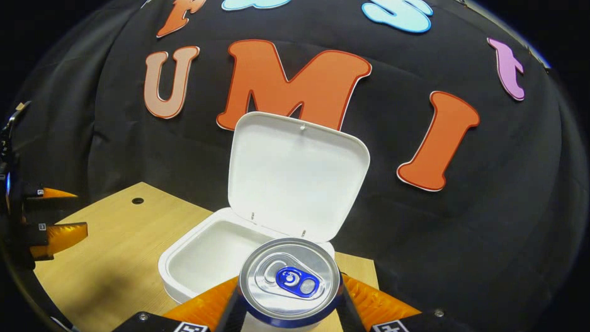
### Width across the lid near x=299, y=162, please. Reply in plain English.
I'd estimate 0.180 m.

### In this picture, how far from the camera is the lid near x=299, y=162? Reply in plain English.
Around 0.251 m.

